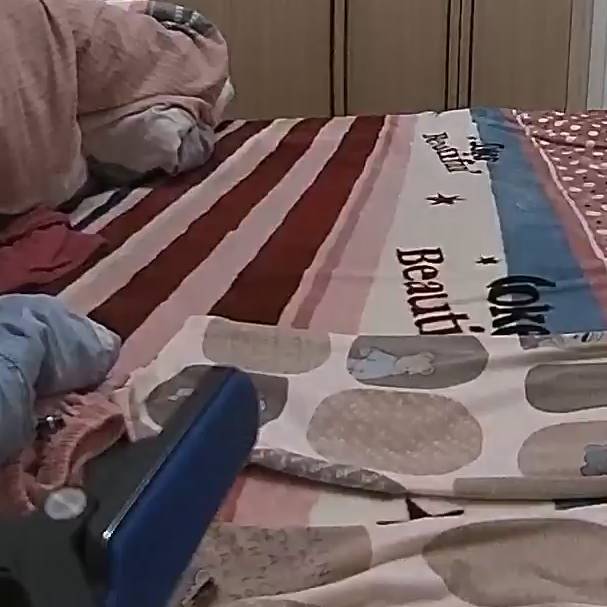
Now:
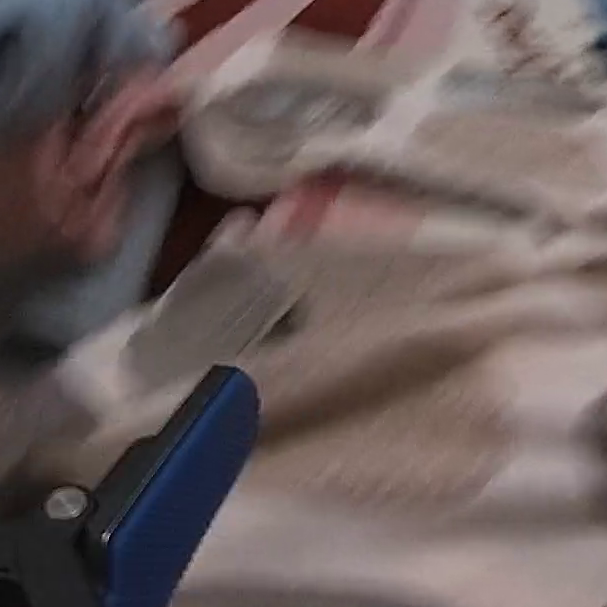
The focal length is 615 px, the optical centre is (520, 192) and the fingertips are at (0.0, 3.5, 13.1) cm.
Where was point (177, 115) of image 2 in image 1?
[121, 421]
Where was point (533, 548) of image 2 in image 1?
out of view
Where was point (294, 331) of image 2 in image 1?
[205, 603]
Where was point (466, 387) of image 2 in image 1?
out of view
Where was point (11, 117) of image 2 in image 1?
out of view
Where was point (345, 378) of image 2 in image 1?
out of view
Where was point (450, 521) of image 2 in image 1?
out of view
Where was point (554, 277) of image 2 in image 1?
[403, 555]
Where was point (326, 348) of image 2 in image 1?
out of view
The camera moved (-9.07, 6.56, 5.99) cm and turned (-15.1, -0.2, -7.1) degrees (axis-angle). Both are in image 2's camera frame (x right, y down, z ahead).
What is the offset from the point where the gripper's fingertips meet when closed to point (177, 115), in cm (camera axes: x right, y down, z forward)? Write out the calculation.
In image 1: (121, 421)
Lens distortion: too large to triangulate
Estimated depth ≈ 24.5 cm
Right of the camera ≈ -15.5 cm
Down from the camera ≈ -3.5 cm
From the fingertips = (right, down, depth) - fingertips = (-15.5, -3.5, 24.5) - (0.0, 3.5, 13.1) = (-15.5, -7.0, 11.4) cm
Between the fingers? no
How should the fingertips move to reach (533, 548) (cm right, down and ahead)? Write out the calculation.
In image 1: out of view, so can't triangulate
Estimated depth ≈ 16.5 cm
Right of the camera ≈ 0.4 cm
Down from the camera ≈ 10.9 cm
From the fingertips = (right, down, depth) - fingertips = (0.4, 10.9, 16.5) - (0.0, 3.5, 13.1) = (0.4, 7.4, 3.4) cm
Between the fingers? no
